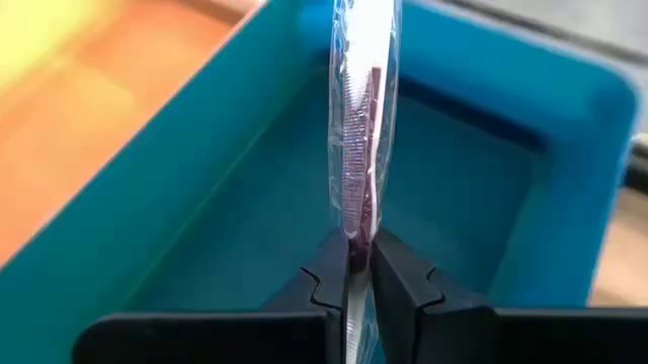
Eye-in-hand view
Kindly provide the distance between the spot at <33, 103> and the spot at <196, 196>. Use metres. 0.168m
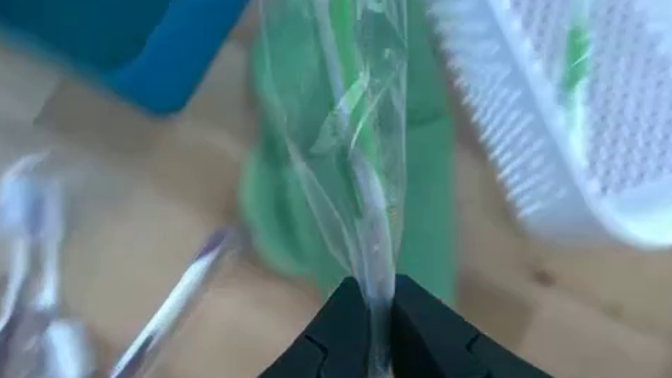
Kindly provide the distance between the spot at <29, 112> and the spot at <236, 310>. Use metres. 0.161m
